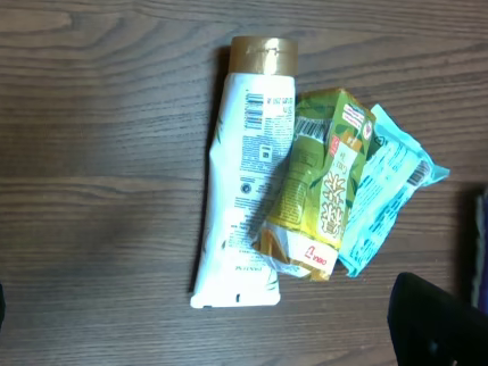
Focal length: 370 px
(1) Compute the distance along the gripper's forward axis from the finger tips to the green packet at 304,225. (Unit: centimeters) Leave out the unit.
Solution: 12.9
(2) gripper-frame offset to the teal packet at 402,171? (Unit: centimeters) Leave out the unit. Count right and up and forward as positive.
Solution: (16.9, -6.3, 19.0)
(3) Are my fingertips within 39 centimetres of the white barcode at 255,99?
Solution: yes
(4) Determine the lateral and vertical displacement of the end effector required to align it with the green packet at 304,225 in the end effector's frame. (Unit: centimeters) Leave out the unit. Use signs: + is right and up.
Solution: (7.5, -7.1)
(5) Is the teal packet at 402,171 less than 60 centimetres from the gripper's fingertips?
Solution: yes
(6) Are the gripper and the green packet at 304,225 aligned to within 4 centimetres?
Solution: no
